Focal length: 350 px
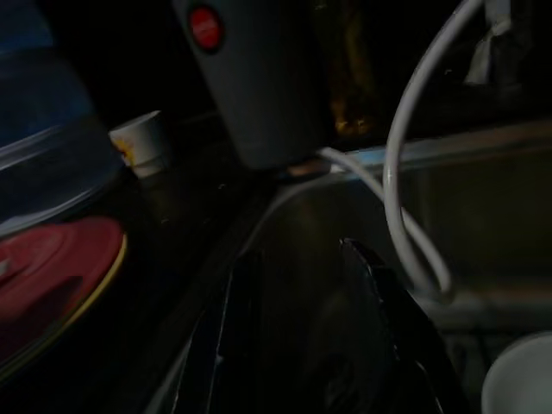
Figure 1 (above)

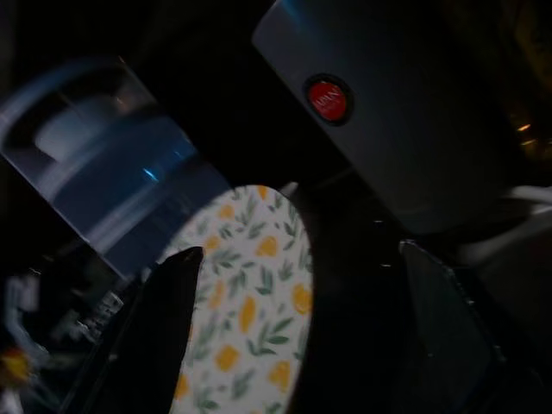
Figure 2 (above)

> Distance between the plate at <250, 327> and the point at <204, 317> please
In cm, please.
approx 4.9 cm
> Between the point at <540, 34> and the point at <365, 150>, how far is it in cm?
That's roughly 15.8 cm.
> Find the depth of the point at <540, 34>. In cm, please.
Close to 26.8 cm.
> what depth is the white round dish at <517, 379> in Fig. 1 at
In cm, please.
Roughly 29.8 cm.
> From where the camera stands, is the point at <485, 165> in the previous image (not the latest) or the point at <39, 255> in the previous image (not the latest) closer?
The point at <39, 255> in the previous image (not the latest) is in front.
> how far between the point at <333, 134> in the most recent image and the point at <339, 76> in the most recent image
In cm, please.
4.9 cm or so.
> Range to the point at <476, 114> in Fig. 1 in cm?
The point at <476, 114> in Fig. 1 sits about 35.0 cm away.
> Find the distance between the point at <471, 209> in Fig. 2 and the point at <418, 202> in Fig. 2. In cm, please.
roughly 4.4 cm
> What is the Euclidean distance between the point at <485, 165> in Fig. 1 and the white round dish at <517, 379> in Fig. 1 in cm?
Approximately 19.4 cm.
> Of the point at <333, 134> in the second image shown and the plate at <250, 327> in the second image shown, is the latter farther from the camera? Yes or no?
no
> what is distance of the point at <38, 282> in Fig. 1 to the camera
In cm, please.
The camera is 25.1 cm from the point at <38, 282> in Fig. 1.
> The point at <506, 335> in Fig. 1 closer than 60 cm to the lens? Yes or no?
yes
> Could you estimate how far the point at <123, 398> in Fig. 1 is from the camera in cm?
Around 20.1 cm.
